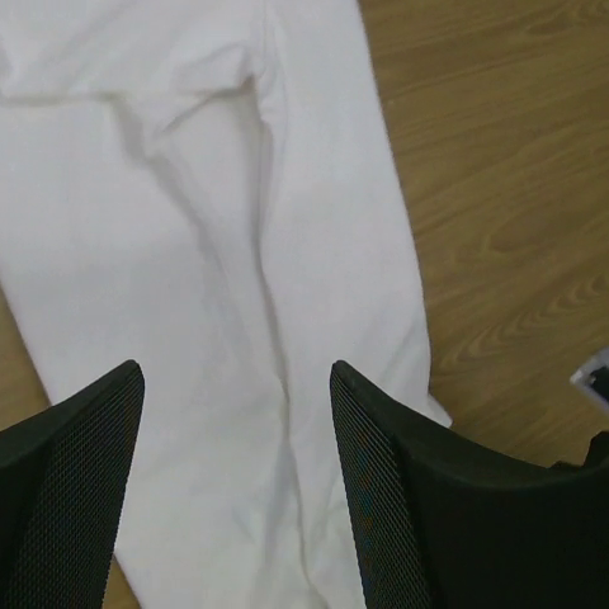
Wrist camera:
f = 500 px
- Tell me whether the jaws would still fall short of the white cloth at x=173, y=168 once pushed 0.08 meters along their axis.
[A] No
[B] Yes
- B
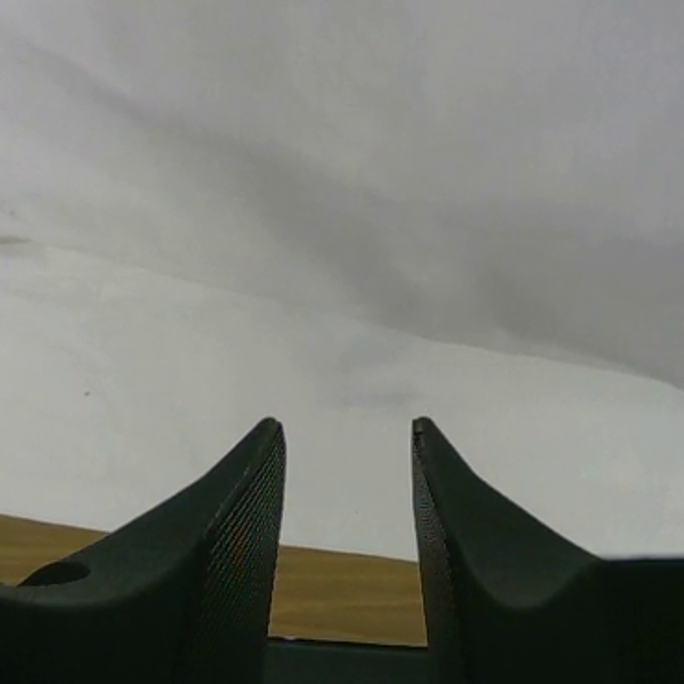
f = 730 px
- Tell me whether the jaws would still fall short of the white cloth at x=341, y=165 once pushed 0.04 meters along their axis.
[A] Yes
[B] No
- A
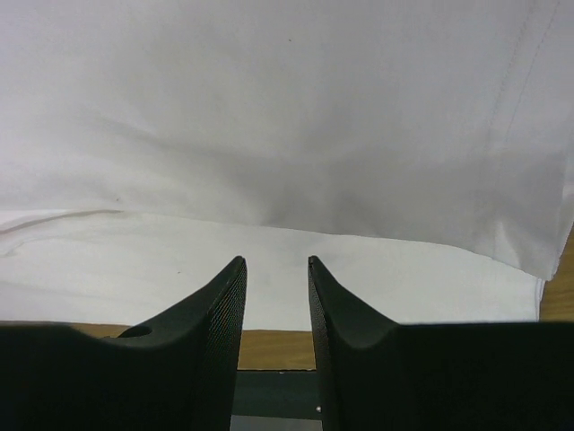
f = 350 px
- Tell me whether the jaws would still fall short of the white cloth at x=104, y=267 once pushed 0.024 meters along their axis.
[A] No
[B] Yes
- B
